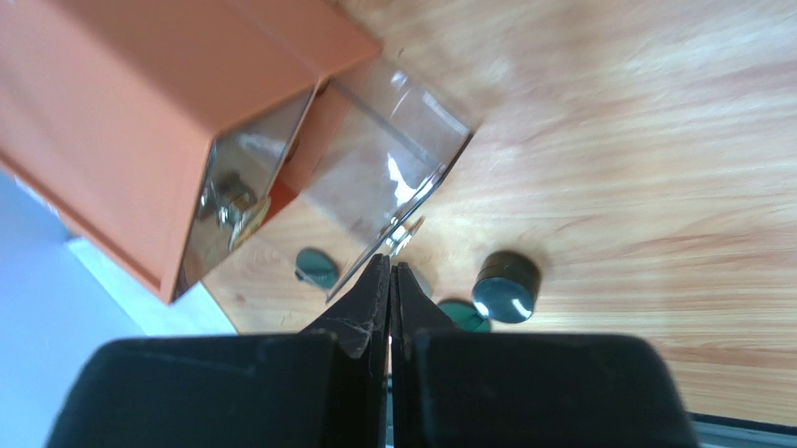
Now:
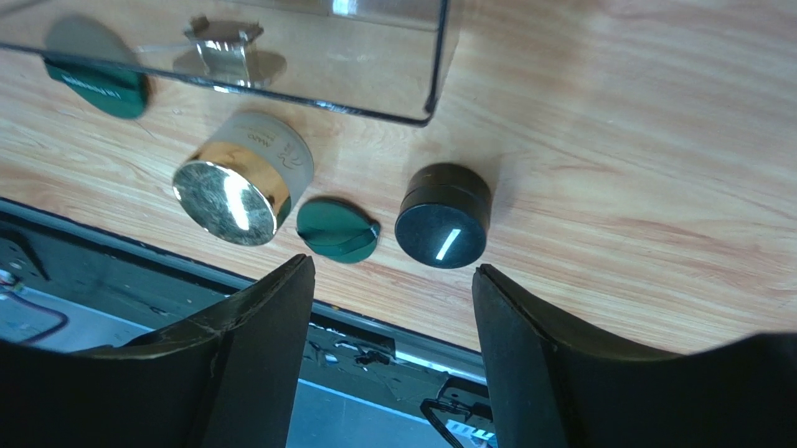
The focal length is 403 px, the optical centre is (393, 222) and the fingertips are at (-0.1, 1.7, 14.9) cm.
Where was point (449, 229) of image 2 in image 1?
[503, 293]
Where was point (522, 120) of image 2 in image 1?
[518, 210]
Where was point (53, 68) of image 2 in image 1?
[298, 275]
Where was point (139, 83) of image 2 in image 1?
[333, 268]
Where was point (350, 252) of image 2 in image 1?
[473, 330]
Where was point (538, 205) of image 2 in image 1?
[568, 258]
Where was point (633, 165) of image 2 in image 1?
[603, 208]
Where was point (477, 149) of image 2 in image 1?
[505, 237]
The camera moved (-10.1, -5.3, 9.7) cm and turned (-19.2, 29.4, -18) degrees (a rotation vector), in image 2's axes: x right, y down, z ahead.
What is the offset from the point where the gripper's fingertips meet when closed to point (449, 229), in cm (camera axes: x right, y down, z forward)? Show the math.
Match in image 1: (503, 293)
Lens distortion: small
With the camera's turn undone = (503, 293) rotated by (19.2, -29.4, 18) degrees = (287, 153)
Parallax in x = 287 - 449 = -162 px
Pixels from centre = 287 - 393 = -106 px
Depth = (focal length * move right - pixels from centre * move ahead) / parallax = (403 * (-10.1) - (-106) * 9.7) / (-162) = (-4070.3 - (-1028.2)) / (-162) = -3042.1 / (-162) = 18.8 cm
Right of the camera = (x - centre x) * depth / focal length = (449 - 393) * 18.8 / 403 = 2.6 cm
Down from the camera = (y - centre y) * depth / focal length = (229 - 222) * 18.8 / 403 = 0.3 cm
Offset = (right, down, depth) - fingertips = (2.6, 0.3, 18.8) - (-0.1, 1.7, 14.9) = (2.7, -1.4, 3.9) cm
Would closing now pinch that exact spot? no
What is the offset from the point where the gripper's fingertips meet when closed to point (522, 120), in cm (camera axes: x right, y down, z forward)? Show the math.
Match in image 1: (518, 210)
Lens distortion: small
With the camera's turn undone = (518, 210) rotated by (19.2, -29.4, 18) degrees = (329, 78)
Parallax in x = 329 - 522 = -193 px
Pixels from centre = 329 - 393 = -64 px
Depth = (focal length * move right - pixels from centre * move ahead) / parallax = (403 * (-10.1) - (-64) * 9.7) / (-193) = (-4070.3 - (-620.8)) / (-193) = -3449.5 / (-193) = 17.9 cm
Right of the camera = (x - centre x) * depth / focal length = (522 - 393) * 17.9 / 403 = 5.7 cm
Down from the camera = (y - centre y) * depth / focal length = (120 - 222) * 17.9 / 403 = -4.5 cm
Offset = (right, down, depth) - fingertips = (5.7, -4.5, 17.9) - (-0.1, 1.7, 14.9) = (5.8, -6.2, 3.0) cm
Would closing now pinch that exact spot? no
